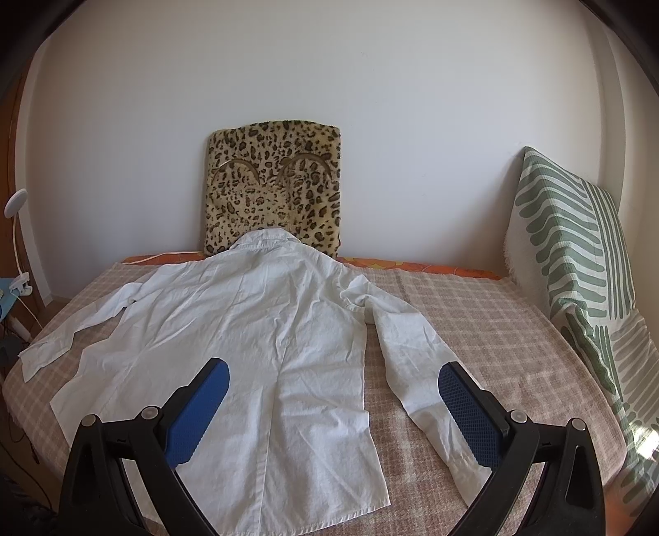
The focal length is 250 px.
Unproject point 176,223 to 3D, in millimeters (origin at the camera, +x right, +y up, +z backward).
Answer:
(-495, 201, -677)

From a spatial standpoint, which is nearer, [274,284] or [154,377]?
[154,377]

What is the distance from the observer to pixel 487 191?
2.030 ft

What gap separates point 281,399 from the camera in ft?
0.860

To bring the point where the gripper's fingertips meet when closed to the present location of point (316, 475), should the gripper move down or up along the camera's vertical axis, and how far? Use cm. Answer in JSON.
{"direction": "down", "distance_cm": 13.6}

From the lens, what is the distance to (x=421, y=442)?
22.5cm

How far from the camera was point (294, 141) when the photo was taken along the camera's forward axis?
1.760ft

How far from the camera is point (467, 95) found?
48.1 centimetres

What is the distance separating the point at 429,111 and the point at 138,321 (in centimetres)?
82.3

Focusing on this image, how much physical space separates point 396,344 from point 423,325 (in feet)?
0.281

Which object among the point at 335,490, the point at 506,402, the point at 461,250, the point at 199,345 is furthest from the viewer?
the point at 461,250

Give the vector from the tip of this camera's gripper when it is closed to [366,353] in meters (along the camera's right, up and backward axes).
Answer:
(0.046, -0.058, -0.218)

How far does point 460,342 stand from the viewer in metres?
0.375

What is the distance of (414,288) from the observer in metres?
0.523

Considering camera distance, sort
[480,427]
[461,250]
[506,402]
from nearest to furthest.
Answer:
[480,427] → [506,402] → [461,250]

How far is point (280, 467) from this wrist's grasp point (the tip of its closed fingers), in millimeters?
158

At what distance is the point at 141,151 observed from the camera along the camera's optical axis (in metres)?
0.551

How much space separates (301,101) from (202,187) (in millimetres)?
365

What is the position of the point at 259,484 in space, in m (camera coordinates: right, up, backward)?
(-0.068, -0.183, -0.176)

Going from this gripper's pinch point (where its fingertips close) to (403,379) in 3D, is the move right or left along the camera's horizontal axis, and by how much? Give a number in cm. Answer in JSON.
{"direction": "right", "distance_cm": 8.2}

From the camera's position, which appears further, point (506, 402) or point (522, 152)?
point (522, 152)

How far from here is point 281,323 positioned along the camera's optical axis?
1.250 feet

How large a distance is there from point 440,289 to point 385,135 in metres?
0.412

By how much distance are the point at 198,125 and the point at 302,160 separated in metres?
0.342

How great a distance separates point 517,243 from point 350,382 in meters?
0.630

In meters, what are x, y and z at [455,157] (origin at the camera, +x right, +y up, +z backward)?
(0.341, 0.359, -0.580)

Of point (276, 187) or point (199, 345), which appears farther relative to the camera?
point (276, 187)
